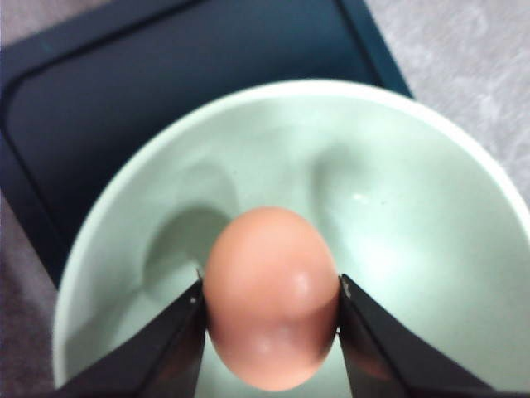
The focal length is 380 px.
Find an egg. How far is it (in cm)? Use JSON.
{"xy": [271, 283], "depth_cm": 9.7}
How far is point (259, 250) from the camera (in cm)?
10.1
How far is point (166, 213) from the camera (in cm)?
12.7
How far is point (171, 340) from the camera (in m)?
0.087
